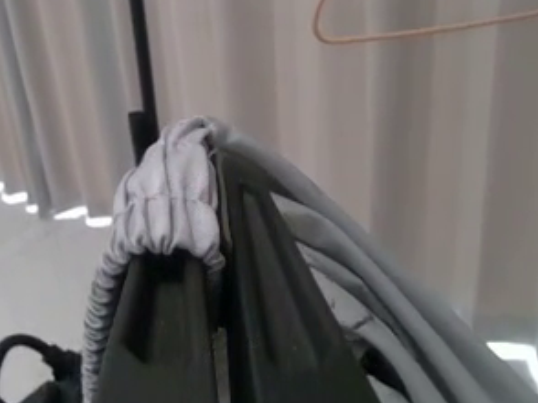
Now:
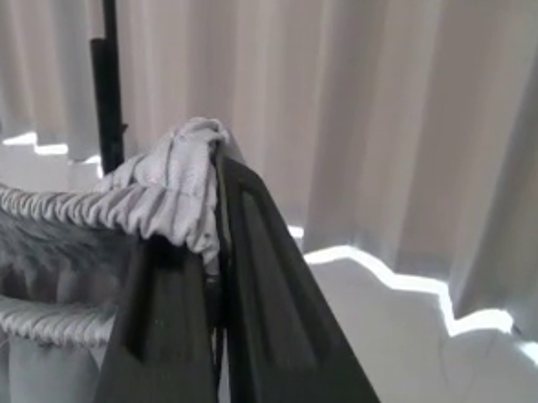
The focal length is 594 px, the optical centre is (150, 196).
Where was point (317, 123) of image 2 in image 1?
[372, 180]
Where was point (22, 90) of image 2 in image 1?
[66, 166]
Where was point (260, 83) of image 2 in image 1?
[308, 143]
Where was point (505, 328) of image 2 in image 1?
out of view
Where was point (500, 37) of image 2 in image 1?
out of view
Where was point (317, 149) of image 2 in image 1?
[375, 207]
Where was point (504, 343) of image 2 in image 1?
out of view
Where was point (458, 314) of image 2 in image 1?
out of view
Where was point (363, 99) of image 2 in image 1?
[420, 152]
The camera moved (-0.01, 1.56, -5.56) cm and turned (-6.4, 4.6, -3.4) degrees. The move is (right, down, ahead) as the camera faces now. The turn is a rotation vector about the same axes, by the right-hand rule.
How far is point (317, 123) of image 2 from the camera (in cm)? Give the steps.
In image 1: (372, 180)
Lens distortion: small
Corrected for the turn = (372, 180) rotated by (6.4, -4.6, 3.4) degrees = (323, 126)
Parallax in x = 323 - 317 = 6 px, too small to triangulate
Estimated depth: about 146.3 cm
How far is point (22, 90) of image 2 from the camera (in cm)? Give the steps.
In image 1: (66, 166)
Lens distortion: small
Corrected for the turn = (66, 166) rotated by (6.4, -4.6, 3.4) degrees = (19, 91)
Parallax in x = 19 - 22 = -3 px, too small to triangulate
Estimated depth: about 221.8 cm
